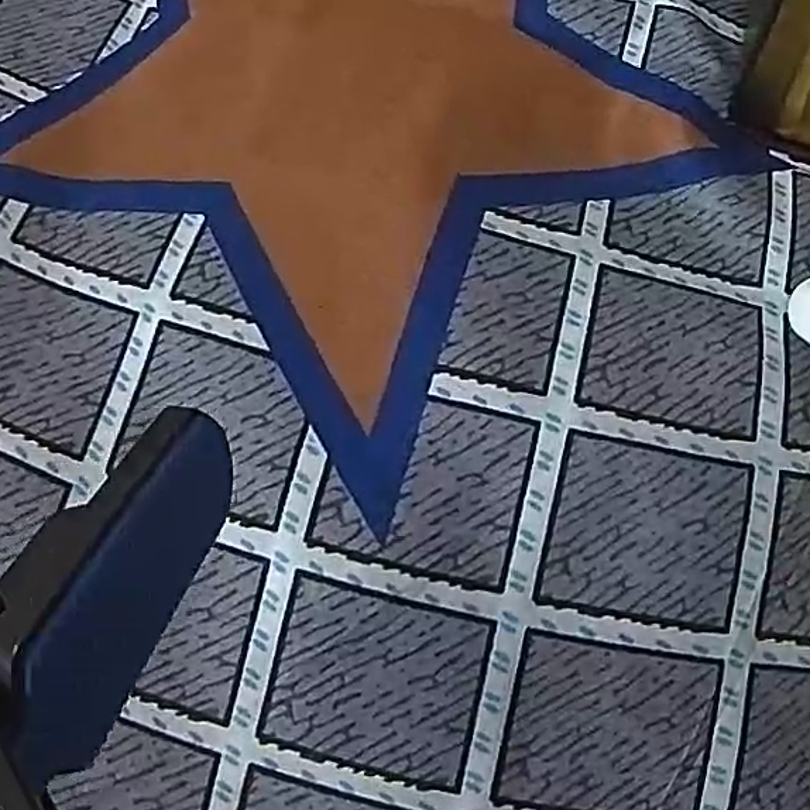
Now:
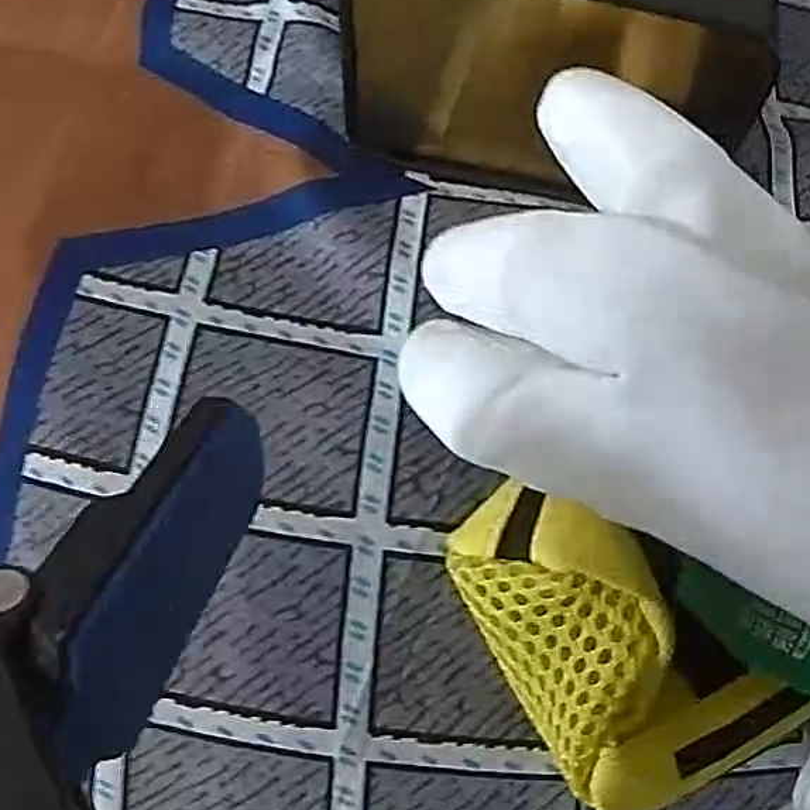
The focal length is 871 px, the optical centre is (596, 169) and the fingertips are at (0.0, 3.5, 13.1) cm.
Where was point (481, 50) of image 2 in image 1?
out of view
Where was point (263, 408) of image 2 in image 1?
[669, 342]
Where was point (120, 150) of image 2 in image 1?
[506, 101]
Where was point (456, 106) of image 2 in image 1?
out of view
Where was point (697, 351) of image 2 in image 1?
out of view
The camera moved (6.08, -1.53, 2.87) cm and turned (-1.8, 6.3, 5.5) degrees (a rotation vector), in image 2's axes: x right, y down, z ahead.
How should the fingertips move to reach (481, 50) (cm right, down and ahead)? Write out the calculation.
In image 1: out of view, so can't triangulate
Estimated depth ≈ 15.7 cm
Right of the camera = (x - centre x) * depth / focal length = (481 - 596) * 15.7 / 871 = -2.1 cm
Down from the camera = (y - centre y) * depth / focal length = (50 - 169) * 15.7 / 871 = -2.1 cm
Offset = (right, down, depth) - fingertips = (-2.1, -2.1, 15.7) - (0.0, 3.5, 13.1) = (-2.1, -5.6, 2.6) cm
Would the fingertips close on that exact spot? no
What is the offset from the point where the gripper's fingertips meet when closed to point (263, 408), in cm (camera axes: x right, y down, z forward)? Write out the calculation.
In image 1: (669, 342)
Lens distortion: too large to triangulate
Estimated depth ≈ 15.1 cm
Right of the camera ≈ -6.3 cm
Down from the camera ≈ 4.5 cm
Offset = (right, down, depth) - fingertips = (-6.3, 4.5, 15.1) - (0.0, 3.5, 13.1) = (-6.3, 1.0, 2.0) cm
Would the fingertips close on that exact spot? no
